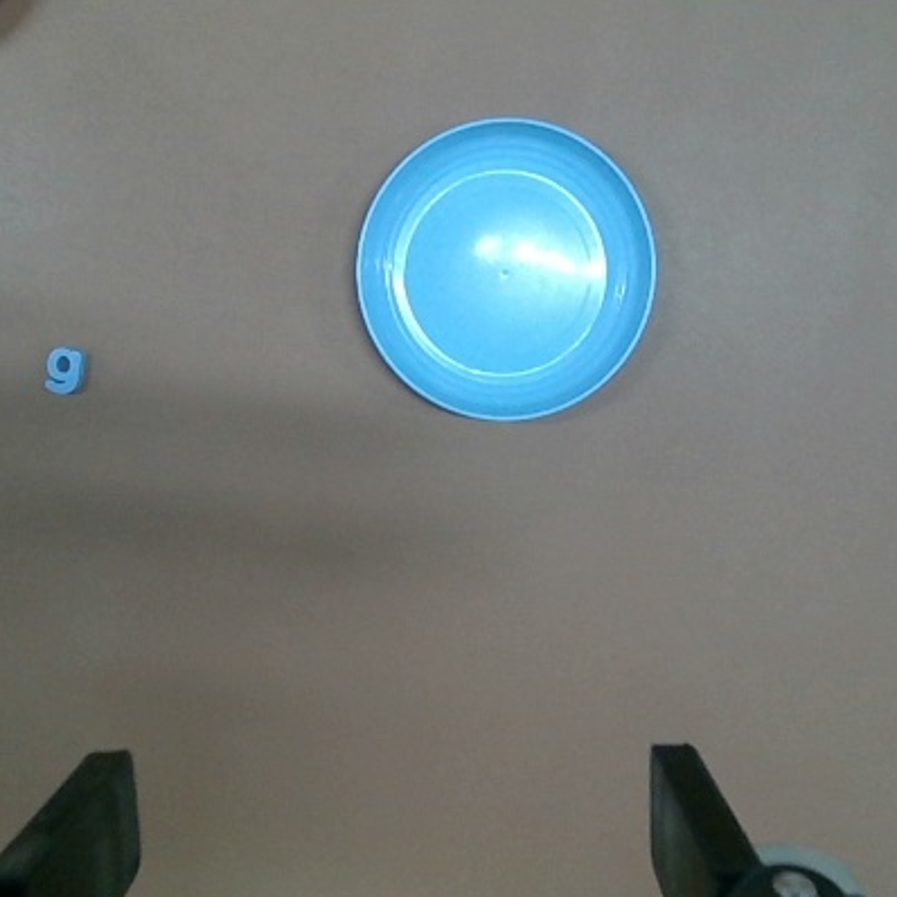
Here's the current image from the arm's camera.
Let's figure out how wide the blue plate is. Approximately 0.197 m
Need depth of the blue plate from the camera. Approximately 0.591 m
